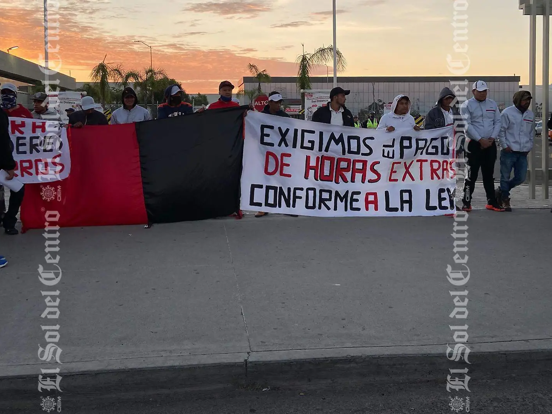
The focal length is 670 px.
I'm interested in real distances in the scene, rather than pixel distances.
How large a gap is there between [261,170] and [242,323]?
4.25 meters

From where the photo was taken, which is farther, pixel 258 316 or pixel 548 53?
pixel 548 53

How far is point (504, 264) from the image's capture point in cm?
686

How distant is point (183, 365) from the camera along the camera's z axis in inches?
161

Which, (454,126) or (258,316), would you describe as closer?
(258,316)

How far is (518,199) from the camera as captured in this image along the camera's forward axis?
12.0 metres

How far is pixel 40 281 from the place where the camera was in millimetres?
6126

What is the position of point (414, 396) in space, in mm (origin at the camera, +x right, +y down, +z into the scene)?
(836, 1139, 4020)

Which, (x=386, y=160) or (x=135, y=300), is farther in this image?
(x=386, y=160)

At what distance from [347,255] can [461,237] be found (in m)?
1.70

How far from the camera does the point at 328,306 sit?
5419 mm

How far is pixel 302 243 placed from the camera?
25.8 ft

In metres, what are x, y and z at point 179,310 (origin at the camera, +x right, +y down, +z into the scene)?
(-0.77, 0.82, 5.29)

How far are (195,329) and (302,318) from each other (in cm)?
83

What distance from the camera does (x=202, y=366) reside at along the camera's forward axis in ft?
13.5

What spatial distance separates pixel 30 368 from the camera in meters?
4.05

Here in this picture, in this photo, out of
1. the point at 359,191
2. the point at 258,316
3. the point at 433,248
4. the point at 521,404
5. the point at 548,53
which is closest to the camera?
the point at 521,404

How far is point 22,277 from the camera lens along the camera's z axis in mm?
6301

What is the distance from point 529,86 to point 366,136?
3713 mm

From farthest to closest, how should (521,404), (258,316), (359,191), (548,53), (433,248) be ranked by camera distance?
(548,53) → (359,191) → (433,248) → (258,316) → (521,404)

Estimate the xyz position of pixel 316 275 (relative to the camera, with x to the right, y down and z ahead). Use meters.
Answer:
(0.39, 0.66, 6.40)

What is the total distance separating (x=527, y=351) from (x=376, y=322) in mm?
1073

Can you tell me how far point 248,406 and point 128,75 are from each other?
59029mm
